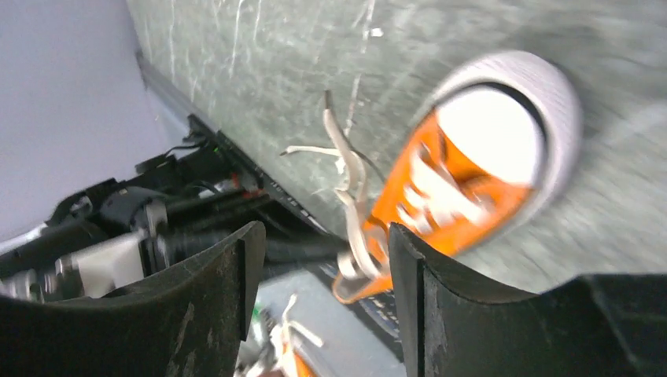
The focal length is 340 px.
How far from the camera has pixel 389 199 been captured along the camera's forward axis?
249 mm

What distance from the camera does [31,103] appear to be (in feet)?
1.86

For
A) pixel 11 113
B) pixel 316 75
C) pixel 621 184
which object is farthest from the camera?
pixel 11 113

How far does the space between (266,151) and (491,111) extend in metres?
0.34

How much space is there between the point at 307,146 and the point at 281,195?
127 mm

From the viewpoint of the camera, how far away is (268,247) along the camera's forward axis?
0.742 feet

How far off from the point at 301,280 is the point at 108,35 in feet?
1.77

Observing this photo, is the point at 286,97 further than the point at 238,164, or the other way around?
the point at 238,164

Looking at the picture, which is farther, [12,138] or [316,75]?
[12,138]

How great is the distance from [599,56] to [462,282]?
0.15m

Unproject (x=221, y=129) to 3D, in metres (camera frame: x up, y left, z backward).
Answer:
(0.088, 0.183, -0.526)

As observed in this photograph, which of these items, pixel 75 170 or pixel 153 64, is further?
pixel 75 170

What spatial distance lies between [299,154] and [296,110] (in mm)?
58

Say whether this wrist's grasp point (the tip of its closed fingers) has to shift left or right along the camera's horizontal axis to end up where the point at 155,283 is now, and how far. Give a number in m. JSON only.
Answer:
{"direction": "left", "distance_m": 0.040}

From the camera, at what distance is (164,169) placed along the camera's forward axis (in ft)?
1.55

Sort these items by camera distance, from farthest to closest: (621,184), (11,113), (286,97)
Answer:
(11,113) > (286,97) > (621,184)

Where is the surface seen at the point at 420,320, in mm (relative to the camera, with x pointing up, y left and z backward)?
(-36, -22, -91)

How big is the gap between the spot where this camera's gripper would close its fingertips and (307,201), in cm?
29.0

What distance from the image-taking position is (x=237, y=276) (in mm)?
111

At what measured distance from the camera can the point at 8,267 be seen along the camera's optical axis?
206 mm

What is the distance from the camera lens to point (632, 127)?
0.534 ft

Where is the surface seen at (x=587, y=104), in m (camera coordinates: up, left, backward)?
(0.042, -0.126, -0.172)

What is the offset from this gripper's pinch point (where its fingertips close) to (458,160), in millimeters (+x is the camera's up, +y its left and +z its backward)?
(33, -72, -39)

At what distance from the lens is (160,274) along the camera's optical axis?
0.09 m

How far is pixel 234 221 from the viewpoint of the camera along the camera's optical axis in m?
0.24

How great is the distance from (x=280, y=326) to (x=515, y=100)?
0.76 metres

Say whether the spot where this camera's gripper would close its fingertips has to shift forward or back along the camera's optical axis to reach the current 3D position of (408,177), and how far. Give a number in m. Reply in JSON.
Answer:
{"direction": "forward", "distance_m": 0.074}
